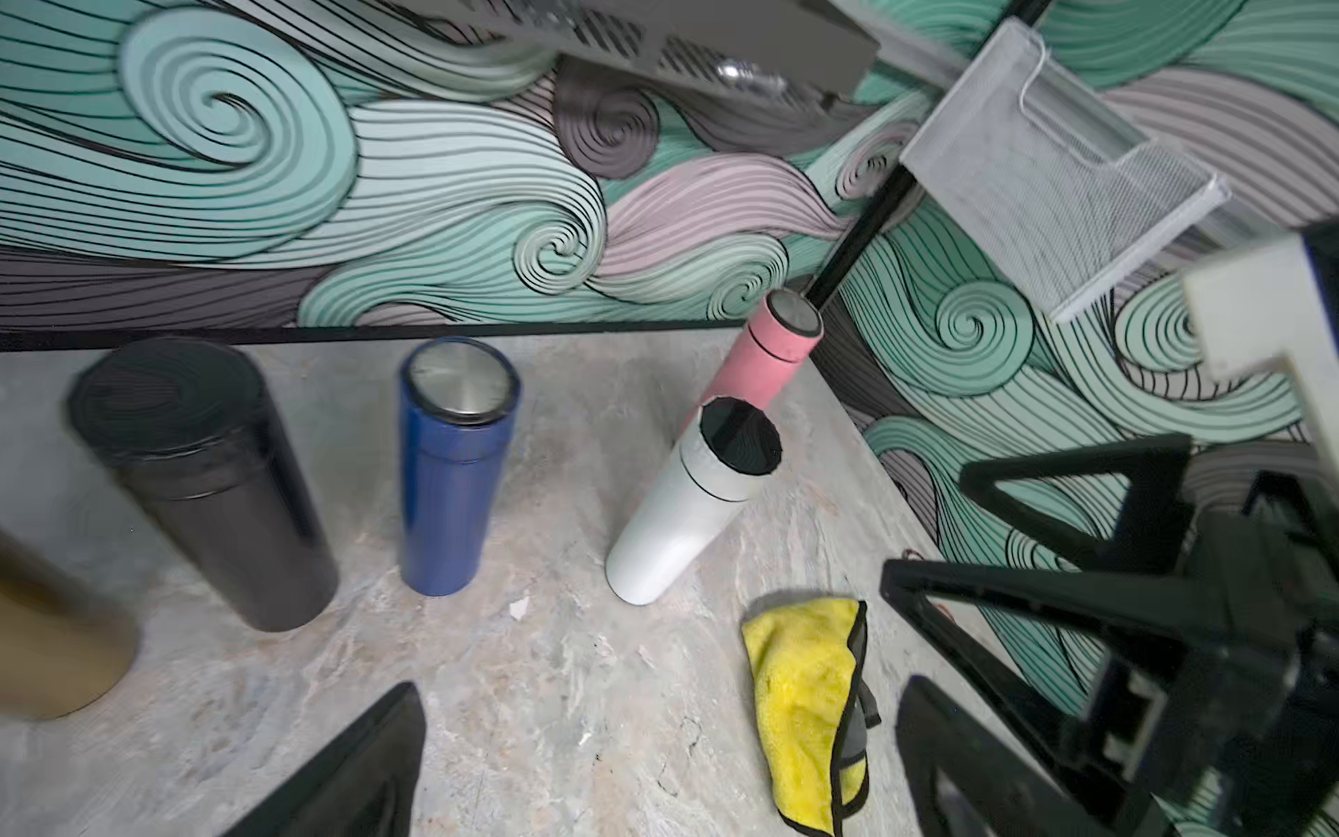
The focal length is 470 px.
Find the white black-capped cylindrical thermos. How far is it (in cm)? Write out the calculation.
Position in the image: (673, 530)
Edge pixels: (655, 481), (725, 526)
Span in pixels = √((725 − 655)² + (526 − 481)²) = 83 px
Physical span ≈ 5.9 cm
Depth = focal length × physical span ÷ span in pixels = 470 × 5.9 ÷ 83 = 33.4 cm
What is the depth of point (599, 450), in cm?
54.1
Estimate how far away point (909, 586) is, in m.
0.162
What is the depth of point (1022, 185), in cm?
52.4
